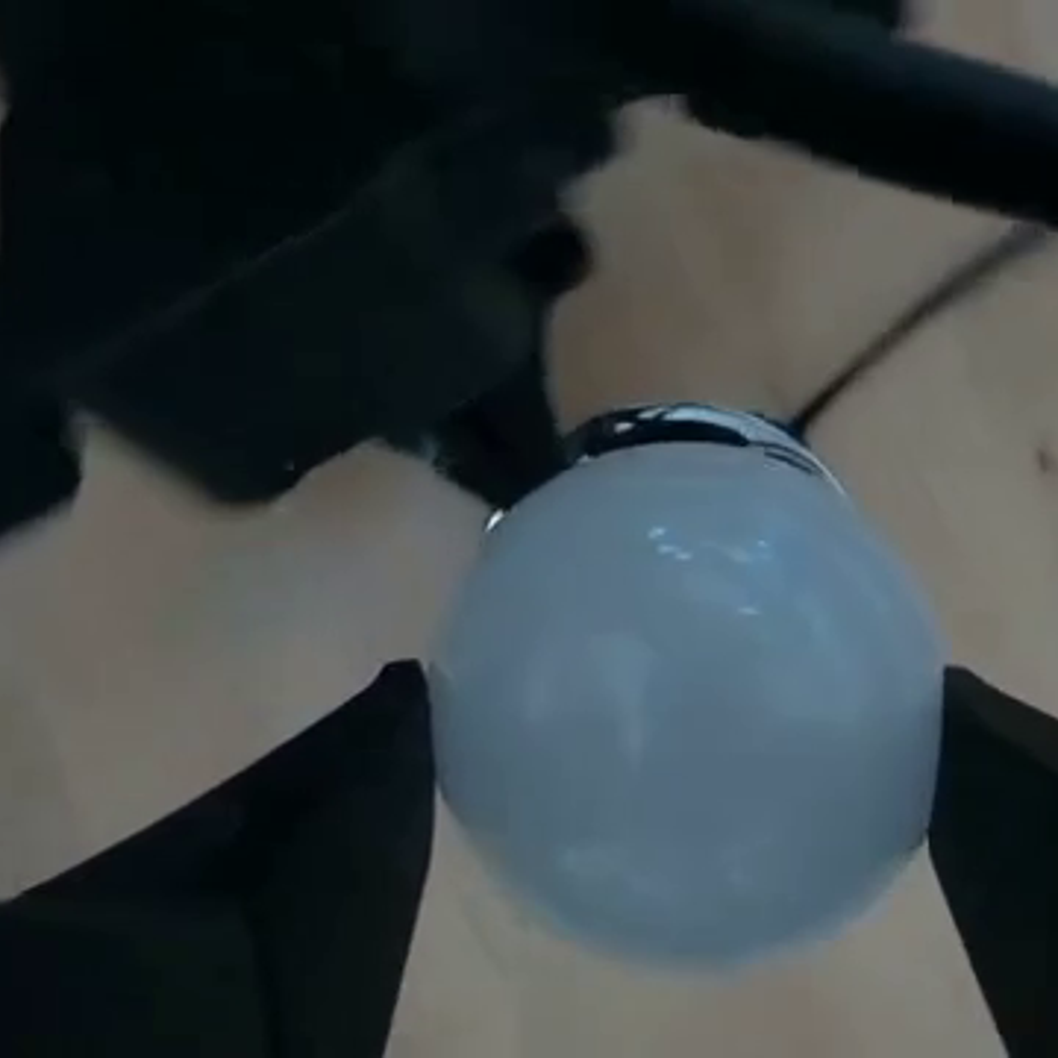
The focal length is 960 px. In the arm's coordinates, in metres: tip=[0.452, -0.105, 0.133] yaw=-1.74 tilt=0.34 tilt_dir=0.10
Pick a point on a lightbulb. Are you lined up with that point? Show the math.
Lightbulb: at (686, 697)
Where the gripper would land: (674, 695)
Offset right in the image ≈ 0.001 m
Offset up in the image ≈ 0.002 m
Image right, in the arm's axes = (cos(yaw), sin(yaw)) = (cos(-1.74), sin(-1.74)) = (-0.168, -0.986)
Image up, in the arm's axes = (-sin(yaw), cos(yaw)) = (0.986, -0.168)
Move = offset right × image right + offset up × image up = 0.001 × (-0.168, -0.986) + 0.002 × (0.986, -0.168) = (0.002, -0.001) m
Target = tip + move = (0.452, -0.105) + (0.002, -0.001) = (0.454, -0.106) m
Length of the move = √(0.002² + (-0.001)²) = 0.002 m
Lined up (within 0.02 m)? 0.002 < 0.02, so yes
